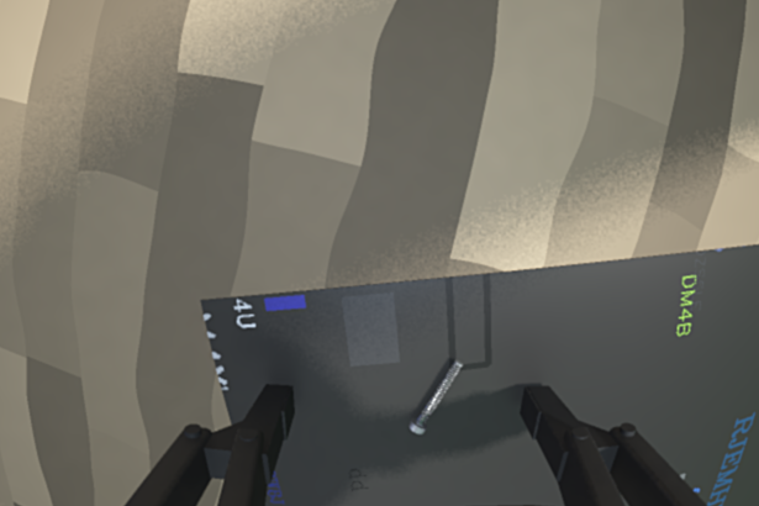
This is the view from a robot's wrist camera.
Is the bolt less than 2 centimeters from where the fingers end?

yes

